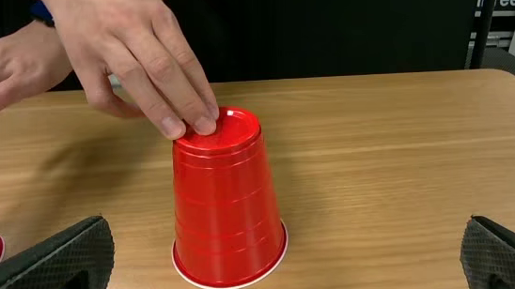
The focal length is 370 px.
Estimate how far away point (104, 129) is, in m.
0.494
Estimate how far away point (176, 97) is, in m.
0.246
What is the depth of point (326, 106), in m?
0.540
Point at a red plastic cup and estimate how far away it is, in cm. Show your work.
Location: (229, 245)
Endpoints: (175, 198), (275, 198)
Size in the image = 275 − 175 = 100 px
True size ≈ 7.5 cm
Distance from the camera = focal length × true size ÷ size in the image = 370 × 7.5 ÷ 100 = 27.8 cm
